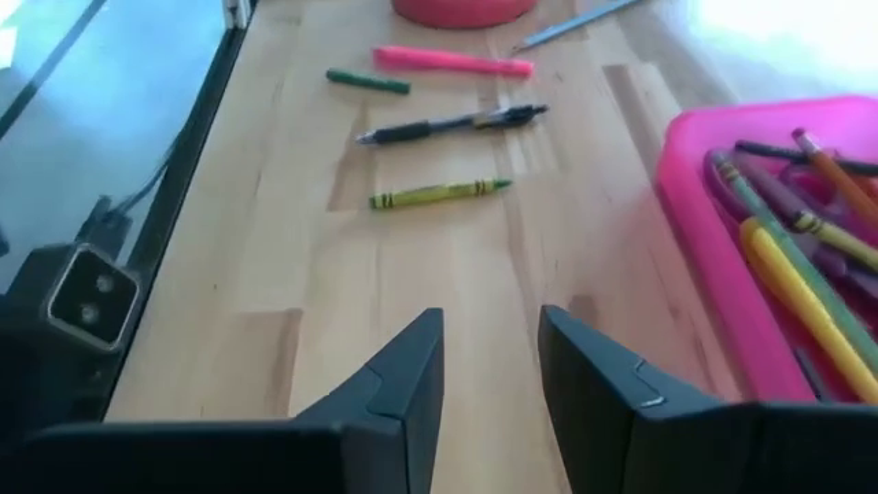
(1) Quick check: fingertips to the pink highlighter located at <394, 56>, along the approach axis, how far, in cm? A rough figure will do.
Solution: 31 centimetres
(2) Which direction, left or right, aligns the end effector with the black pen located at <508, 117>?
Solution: right
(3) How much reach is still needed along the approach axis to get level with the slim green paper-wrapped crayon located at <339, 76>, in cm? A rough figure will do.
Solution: 29 centimetres
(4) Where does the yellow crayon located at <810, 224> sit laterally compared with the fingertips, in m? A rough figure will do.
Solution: right by 0.18 metres
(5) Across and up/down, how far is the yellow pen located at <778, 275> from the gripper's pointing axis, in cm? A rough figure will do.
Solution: right by 16 centimetres, then down by 4 centimetres
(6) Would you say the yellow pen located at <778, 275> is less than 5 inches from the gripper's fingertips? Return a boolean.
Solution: false
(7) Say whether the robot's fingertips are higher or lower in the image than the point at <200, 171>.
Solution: lower
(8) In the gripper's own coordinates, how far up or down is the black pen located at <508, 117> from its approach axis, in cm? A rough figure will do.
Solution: up by 3 centimetres
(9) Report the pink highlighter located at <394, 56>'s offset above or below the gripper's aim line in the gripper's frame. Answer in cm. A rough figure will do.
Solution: up by 8 centimetres
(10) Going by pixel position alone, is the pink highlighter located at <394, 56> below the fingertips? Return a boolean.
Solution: false
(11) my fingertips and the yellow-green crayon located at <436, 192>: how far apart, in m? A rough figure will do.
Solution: 0.19 metres
